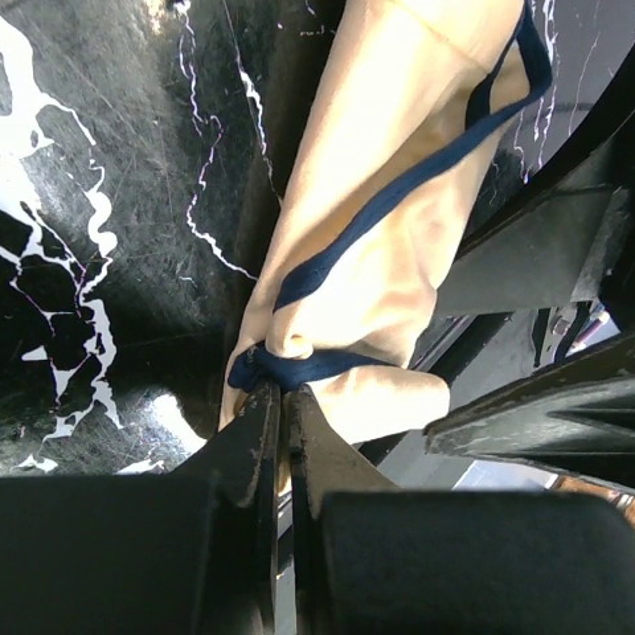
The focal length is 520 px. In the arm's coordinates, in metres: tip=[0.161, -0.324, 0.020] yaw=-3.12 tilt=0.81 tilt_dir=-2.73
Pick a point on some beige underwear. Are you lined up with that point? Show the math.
Beige underwear: pixel (372, 253)
Going straight down, the gripper lands at: (260, 370)
Error right in the image: about 0.029 m
Error up in the image: about 0.035 m
Image right, in the arm's axes = (cos(yaw), sin(yaw)) = (cos(-3.12), sin(-3.12)) = (-1.000, -0.022)
Image up, in the arm's axes = (-sin(yaw), cos(yaw)) = (0.022, -1.000)
Move = error right * image right + error up * image up = 0.029 * (-1.000, -0.022) + 0.035 * (0.022, -1.000) = (-0.028, -0.036) m
Target = tip + move = (0.161, -0.324) + (-0.028, -0.036) = (0.133, -0.360) m
Distance to move = sqrt((-0.028)^2 + (-0.036)^2) = 0.046 m
Lined up (within 0.02 m)? 0.046 >= 0.02, so no
